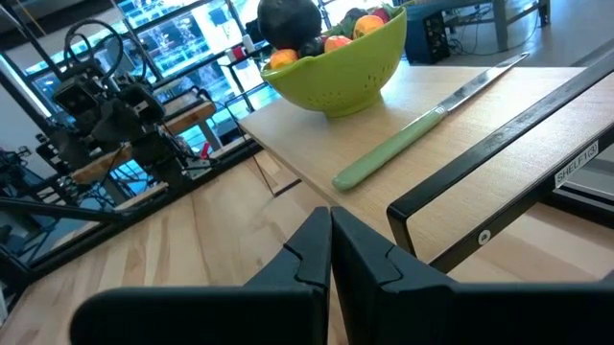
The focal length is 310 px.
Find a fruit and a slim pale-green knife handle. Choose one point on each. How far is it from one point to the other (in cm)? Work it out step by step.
Fruit: at (284, 57), depth ≈ 27.6 cm
Slim pale-green knife handle: at (374, 159), depth ≈ 20.7 cm
Difference in the image plane ≈ 11.4 cm
Depth difference = 27.6 − 20.7 = 6.9 cm
Total distance = √(difference in the image plane² + depth difference²) = √(11.4² + 6.9²) = 13.3 cm
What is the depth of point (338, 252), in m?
0.093
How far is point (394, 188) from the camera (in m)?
0.188
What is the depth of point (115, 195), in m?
1.621
